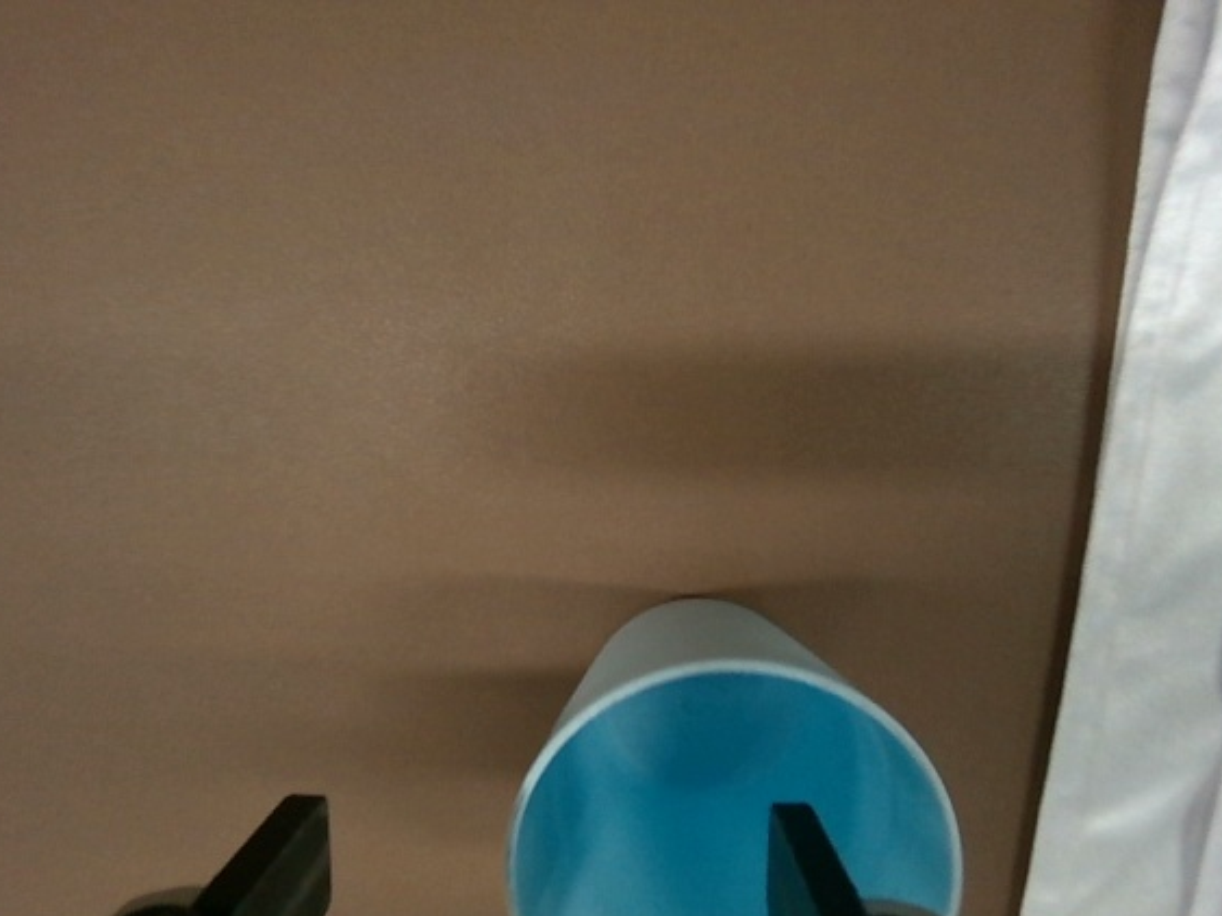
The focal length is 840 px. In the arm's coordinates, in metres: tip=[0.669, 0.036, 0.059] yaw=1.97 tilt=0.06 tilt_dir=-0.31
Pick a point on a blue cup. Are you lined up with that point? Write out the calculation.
Blue cup: at (704, 721)
Going straight down, the gripper lands at: (548, 848)
Error right in the picture ≈ 0.035 m
Error up in the picture ≈ 0.004 m
Picture right, in the arm's axes = (cos(yaw), sin(yaw)) = (cos(1.97), sin(1.97)) = (-0.389, 0.921)
Picture up, in the arm's axes = (-sin(yaw), cos(yaw)) = (-0.921, -0.389)
Move = error right × picture right + error up × picture up = 0.035 × (-0.389, 0.921) + 0.004 × (-0.921, -0.389) = (-0.017, 0.031) m
Target = tip + move = (0.669, 0.036) + (-0.017, 0.031) = (0.652, 0.067) m
Distance to move = √((-0.017)² + 0.031²) = 0.035 m
Lined up (within 0.02 m)? 0.035 ≥ 0.02, so no
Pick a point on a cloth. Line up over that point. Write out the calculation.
Cloth: at (1162, 847)
Going straight down, the gripper lands at: (548, 848)
Error right in the picture ≈ 0.156 m
Error up in the picture ≈ -0.033 m
Picture right, in the arm's axes = (cos(yaw), sin(yaw)) = (cos(1.97), sin(1.97)) = (-0.389, 0.921)
Picture up, in the arm's axes = (-sin(yaw), cos(yaw)) = (-0.921, -0.389)
Move = error right × picture right + error up × picture up = 0.156 × (-0.389, 0.921) + (-0.033) × (-0.921, -0.389) = (-0.030, 0.157) m
Target = tip + move = (0.669, 0.036) + (-0.030, 0.157) = (0.639, 0.193) m
Distance to move = √((-0.030)² + 0.157²) = 0.160 m
Lined up before the move (within 0.02 m)? 0.160 ≥ 0.02, so no
